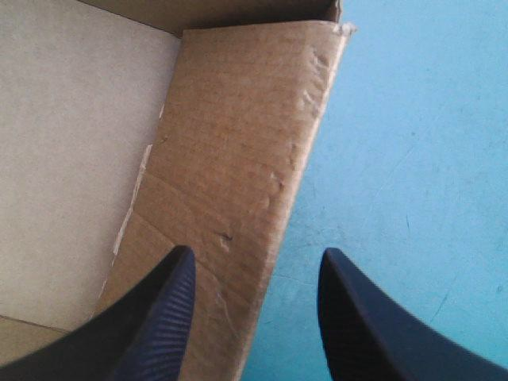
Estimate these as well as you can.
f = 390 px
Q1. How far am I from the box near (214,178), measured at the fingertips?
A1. about 5 centimetres

